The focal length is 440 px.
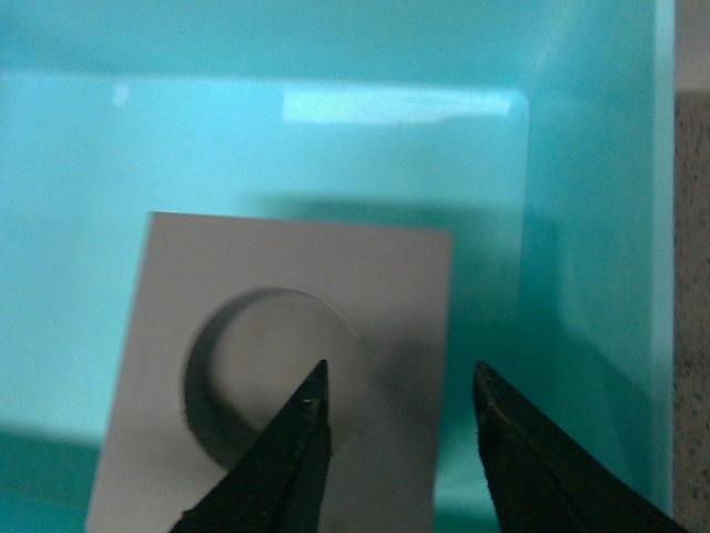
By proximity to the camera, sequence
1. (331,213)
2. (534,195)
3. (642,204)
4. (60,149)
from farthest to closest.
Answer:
(60,149) → (331,213) → (534,195) → (642,204)

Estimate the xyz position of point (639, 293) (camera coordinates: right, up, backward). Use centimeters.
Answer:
(6.3, -0.5, -9.7)

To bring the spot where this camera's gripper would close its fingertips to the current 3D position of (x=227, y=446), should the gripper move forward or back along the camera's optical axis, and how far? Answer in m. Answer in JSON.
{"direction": "forward", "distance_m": 0.020}

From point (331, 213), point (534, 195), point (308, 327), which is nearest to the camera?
point (308, 327)

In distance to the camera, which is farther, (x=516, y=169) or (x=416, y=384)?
(x=516, y=169)

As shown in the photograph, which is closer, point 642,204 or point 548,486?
point 548,486

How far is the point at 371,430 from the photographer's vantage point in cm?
10.9

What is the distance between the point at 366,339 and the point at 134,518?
0.08m

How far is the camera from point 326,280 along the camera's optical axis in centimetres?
11.7

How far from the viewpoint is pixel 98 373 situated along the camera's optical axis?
20.8cm

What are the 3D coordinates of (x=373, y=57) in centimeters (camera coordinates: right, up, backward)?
(0.8, 9.6, -19.7)

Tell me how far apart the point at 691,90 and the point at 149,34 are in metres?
0.25

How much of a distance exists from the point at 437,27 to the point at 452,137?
1.86 inches

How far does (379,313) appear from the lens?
11.4cm

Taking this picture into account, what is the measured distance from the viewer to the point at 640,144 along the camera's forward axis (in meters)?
0.10

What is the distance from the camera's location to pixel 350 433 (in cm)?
11.2

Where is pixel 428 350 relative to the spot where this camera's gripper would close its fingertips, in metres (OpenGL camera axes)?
(0.010, 0.003, -0.010)

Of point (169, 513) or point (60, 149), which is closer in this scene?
point (169, 513)

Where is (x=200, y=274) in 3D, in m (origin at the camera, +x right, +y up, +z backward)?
(-0.044, -0.001, -0.123)

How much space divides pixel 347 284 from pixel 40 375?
0.607ft

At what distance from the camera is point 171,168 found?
0.728 feet

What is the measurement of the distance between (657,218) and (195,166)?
0.20 m

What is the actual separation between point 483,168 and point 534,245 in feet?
0.15

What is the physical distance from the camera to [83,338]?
21.2 cm

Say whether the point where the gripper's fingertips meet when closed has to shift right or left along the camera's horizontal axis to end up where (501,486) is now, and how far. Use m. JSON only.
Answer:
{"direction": "right", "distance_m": 0.020}

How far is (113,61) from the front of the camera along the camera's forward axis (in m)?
0.23

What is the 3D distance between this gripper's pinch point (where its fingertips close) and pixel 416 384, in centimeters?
1.3
